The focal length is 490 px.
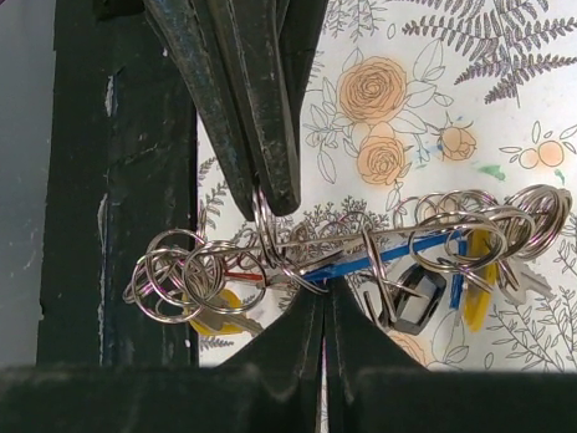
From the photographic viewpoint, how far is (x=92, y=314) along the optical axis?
0.32 metres

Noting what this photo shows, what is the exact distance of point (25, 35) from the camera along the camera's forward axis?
1.355ft

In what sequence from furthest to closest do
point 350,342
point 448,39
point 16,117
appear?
point 16,117 → point 448,39 → point 350,342

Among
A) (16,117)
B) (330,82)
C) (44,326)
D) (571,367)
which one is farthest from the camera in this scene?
(16,117)

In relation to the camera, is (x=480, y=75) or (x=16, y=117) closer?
(x=480, y=75)

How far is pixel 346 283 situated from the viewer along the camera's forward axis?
0.436 feet

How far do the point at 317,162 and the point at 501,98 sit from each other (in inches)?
3.96

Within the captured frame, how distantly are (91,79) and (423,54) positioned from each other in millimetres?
241

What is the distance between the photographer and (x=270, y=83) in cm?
9.8

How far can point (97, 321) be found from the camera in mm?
315

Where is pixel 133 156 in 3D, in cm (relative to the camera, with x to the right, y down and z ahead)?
(-10.2, -4.0, 33.3)

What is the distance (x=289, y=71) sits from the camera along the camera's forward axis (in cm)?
12.8

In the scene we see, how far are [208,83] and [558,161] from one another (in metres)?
0.18

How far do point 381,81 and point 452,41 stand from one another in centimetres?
4.2

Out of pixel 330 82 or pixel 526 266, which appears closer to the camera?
pixel 526 266

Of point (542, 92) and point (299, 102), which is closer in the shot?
point (299, 102)

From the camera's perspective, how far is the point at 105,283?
0.32 meters

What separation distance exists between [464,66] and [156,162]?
19.7 centimetres

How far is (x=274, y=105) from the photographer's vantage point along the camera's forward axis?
9.9cm

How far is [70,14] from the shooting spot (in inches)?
15.42

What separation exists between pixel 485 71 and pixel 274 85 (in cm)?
18.2

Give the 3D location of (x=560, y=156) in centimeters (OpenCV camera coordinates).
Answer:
(12.6, -2.8, 21.7)

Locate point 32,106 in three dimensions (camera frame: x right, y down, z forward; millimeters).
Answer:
(-194, -84, 389)
